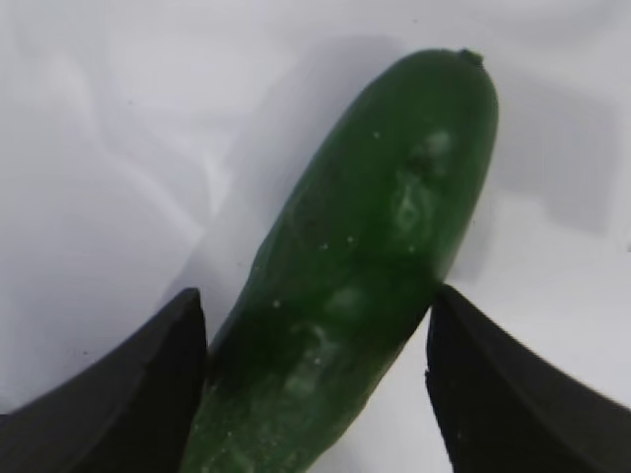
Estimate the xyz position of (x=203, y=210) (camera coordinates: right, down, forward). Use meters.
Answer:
(-0.036, -0.002, 0.151)

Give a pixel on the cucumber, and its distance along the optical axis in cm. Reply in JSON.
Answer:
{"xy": [365, 267], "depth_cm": 9.3}

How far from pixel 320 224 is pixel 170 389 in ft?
0.141

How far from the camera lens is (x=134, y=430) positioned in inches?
2.99

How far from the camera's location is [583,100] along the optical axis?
0.339 feet

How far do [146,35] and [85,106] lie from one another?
35mm

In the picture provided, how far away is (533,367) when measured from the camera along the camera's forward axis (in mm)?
82

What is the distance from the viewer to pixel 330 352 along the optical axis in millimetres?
98

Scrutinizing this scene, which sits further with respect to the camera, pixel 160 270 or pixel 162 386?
pixel 160 270

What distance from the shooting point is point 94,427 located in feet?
0.213

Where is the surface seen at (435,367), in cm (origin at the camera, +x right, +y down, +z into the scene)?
(2.7, 3.4, 11.0)

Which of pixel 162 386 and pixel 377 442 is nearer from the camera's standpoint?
pixel 162 386

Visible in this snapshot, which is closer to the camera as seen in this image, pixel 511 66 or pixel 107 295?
pixel 511 66

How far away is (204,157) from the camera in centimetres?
14.4

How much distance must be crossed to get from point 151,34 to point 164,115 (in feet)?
0.073

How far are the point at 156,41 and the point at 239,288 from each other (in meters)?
0.077

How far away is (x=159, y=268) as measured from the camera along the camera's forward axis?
0.167 m

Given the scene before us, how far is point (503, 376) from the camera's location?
79 mm
